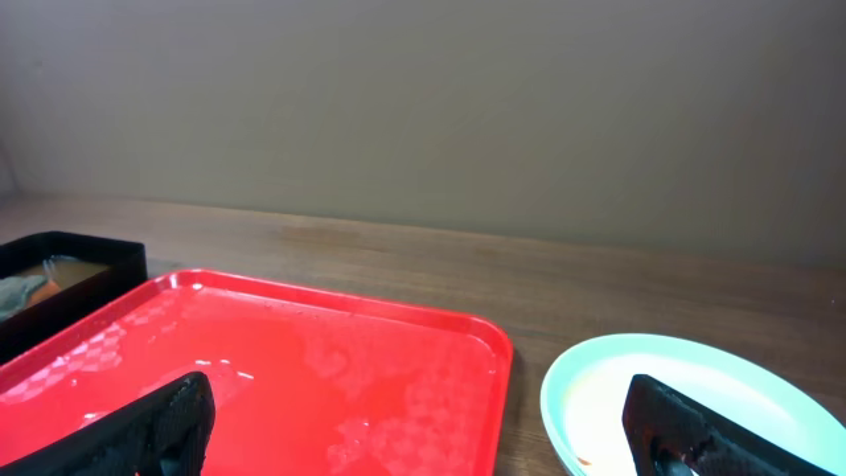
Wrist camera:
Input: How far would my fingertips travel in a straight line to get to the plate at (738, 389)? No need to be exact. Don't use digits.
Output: Thirty-six centimetres.
